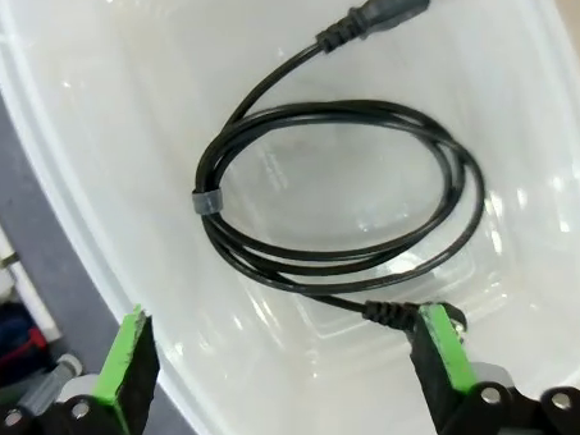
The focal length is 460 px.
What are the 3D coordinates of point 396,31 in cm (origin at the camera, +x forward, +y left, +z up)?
(24.3, -6.0, 10.5)

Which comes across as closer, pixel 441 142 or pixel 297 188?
pixel 441 142

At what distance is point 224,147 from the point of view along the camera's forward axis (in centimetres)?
25.2

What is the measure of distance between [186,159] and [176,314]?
10.6cm

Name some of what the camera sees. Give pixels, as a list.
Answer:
- clear plastic bin (68, 37)

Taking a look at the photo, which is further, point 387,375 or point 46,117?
point 387,375

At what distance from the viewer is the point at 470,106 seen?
9.83 inches

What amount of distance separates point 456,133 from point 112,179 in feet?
0.62

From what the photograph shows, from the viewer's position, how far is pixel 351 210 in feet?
0.93

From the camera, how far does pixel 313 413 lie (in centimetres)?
27.7

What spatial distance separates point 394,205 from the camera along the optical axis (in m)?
0.28

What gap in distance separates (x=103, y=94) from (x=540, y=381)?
279mm

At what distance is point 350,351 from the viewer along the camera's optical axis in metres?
0.31

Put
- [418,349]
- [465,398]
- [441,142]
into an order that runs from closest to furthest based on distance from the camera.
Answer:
[465,398]
[418,349]
[441,142]

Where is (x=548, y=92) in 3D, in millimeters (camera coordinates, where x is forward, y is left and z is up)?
(164, -106, 50)

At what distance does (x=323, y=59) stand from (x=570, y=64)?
0.14 metres

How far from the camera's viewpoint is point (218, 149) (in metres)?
0.25

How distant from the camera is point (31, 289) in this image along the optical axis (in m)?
1.31
